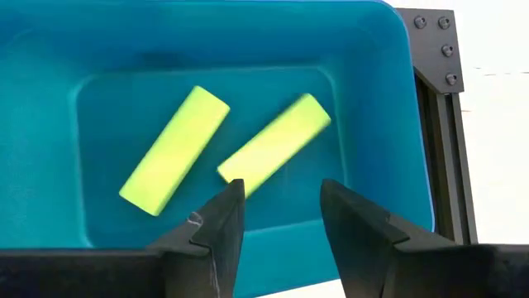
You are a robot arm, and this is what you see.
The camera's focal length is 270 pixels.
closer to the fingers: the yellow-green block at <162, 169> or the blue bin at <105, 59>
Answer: the yellow-green block
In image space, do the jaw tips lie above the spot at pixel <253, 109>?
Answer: no
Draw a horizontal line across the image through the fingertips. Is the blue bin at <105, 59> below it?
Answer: no
